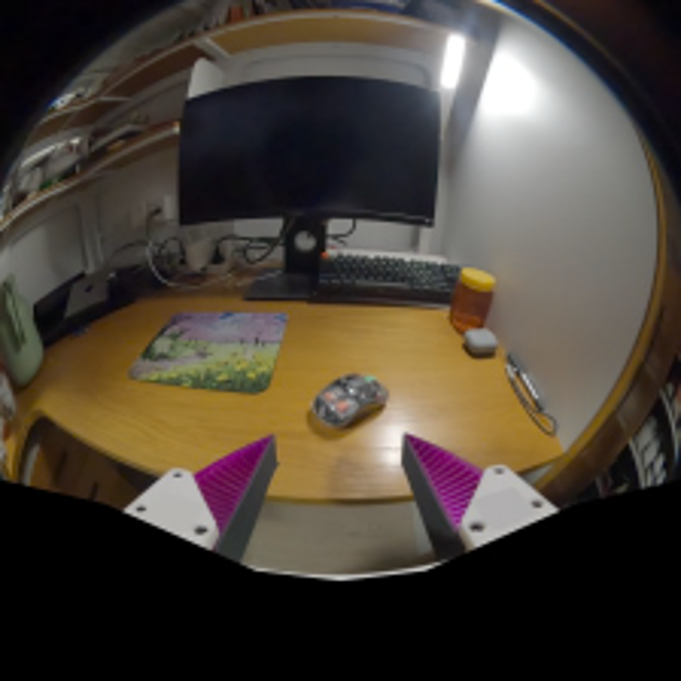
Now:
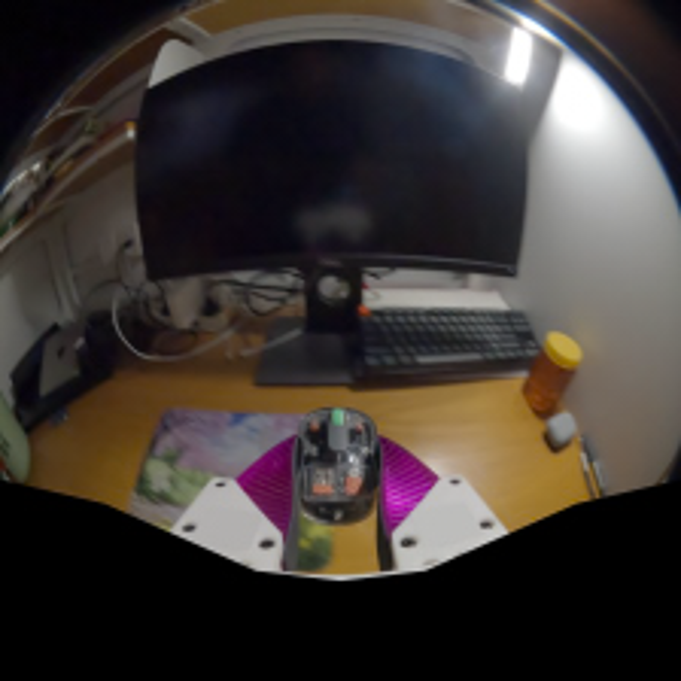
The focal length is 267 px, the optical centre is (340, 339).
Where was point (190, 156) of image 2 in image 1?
[216, 148]
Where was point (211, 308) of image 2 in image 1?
[217, 258]
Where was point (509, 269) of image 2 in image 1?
[427, 220]
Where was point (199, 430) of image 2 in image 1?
[198, 321]
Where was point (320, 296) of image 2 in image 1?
[296, 246]
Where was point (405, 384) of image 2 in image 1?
[349, 303]
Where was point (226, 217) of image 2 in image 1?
[236, 185]
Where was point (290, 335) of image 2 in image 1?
[272, 274]
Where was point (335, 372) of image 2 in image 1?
[299, 292]
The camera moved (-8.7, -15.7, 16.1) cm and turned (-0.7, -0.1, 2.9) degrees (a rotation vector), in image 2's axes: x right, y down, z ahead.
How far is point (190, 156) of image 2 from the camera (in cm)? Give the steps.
In image 1: (216, 148)
Lens distortion: too large to triangulate
Depth by eye ≈ 22.7 cm
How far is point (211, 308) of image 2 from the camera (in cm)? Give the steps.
In image 1: (217, 258)
Lens distortion: too large to triangulate
Depth by eye ≈ 53.2 cm
